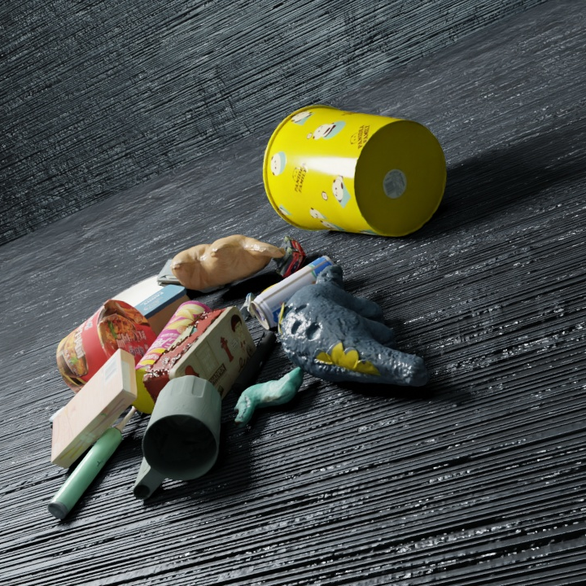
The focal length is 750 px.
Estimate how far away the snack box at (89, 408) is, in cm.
99.7
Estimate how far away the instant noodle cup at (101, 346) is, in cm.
114.9
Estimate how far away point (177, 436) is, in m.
0.822
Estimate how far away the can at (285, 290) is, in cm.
111.8
